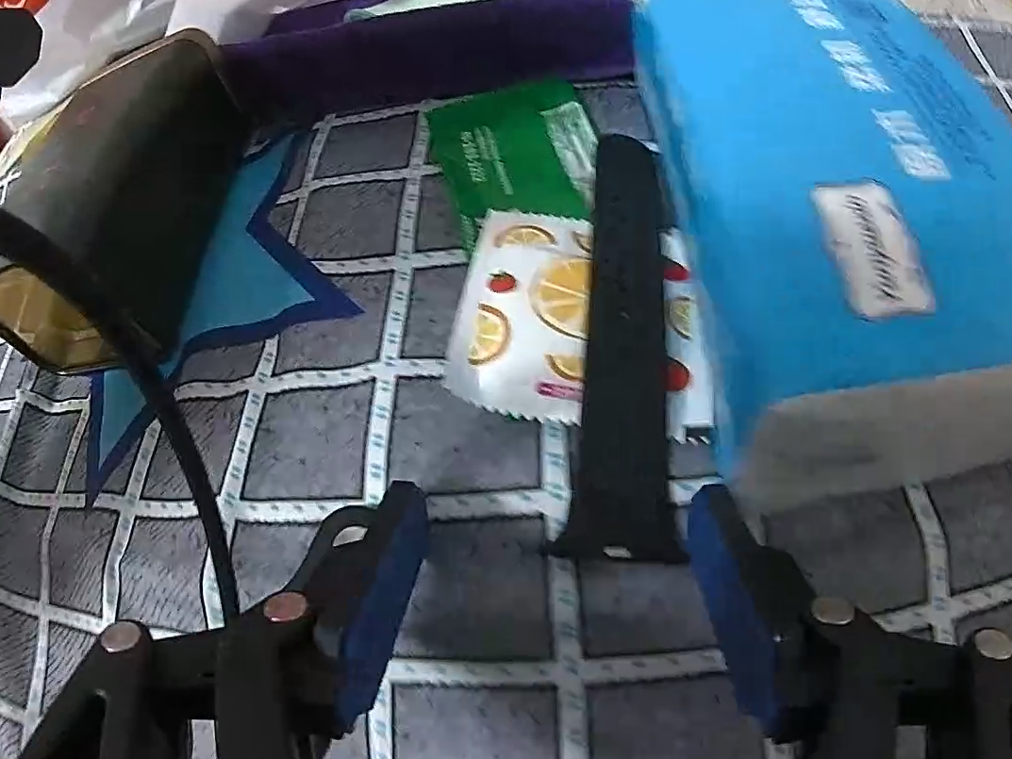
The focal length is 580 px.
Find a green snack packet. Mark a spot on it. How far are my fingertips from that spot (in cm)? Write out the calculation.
Where the fingertips would meet: pixel (560, 508), depth ≈ 12.9 cm
Green snack packet: pixel (520, 147), depth ≈ 18.8 cm
Forward = object depth - fingertip depth = 18.8 - 12.9 = 5.9 cm
Right of the fingertips ≈ -1.3 cm
Down from the fingertips ≈ -10.4 cm
Straight-line distance = √(forward² + right² + down²) = √(5.9² + (-1.3)² + (-10.4)²) = 12.0 cm
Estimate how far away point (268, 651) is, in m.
0.063
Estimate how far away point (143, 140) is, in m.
0.147
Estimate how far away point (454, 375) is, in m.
0.139
